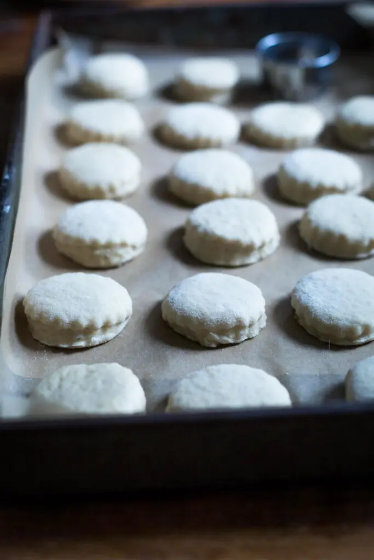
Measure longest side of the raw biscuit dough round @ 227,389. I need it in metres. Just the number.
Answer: 0.059
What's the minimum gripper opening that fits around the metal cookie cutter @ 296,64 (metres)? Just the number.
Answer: 0.058
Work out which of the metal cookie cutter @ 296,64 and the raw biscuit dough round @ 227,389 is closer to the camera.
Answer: raw biscuit dough round
